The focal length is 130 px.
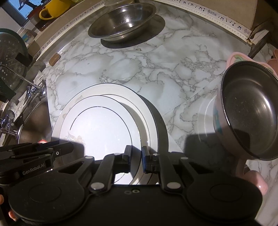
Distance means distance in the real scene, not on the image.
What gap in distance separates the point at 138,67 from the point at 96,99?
0.117 m

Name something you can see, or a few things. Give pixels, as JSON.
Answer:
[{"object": "window", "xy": [23, 10]}, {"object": "white strip", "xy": [223, 18]}]

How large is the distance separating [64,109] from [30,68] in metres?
0.396

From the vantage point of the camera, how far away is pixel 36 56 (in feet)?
1.183

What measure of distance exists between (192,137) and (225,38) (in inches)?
8.71

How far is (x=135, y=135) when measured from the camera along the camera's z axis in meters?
0.155

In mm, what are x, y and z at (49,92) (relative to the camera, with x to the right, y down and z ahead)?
(-268, -78, 330)

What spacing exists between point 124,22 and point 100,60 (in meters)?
0.169

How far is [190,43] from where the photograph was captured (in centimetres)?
23.5

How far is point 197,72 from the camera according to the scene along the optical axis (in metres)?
0.209

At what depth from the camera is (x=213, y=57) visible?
0.209 m

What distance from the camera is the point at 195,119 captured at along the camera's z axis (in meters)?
0.185

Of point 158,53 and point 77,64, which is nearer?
point 158,53

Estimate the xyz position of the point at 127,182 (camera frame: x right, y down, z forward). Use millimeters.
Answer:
(-11, 77, 140)

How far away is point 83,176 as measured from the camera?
0.065 meters

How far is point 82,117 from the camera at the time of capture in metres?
0.190

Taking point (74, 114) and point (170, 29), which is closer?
point (74, 114)

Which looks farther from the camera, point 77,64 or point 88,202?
point 77,64
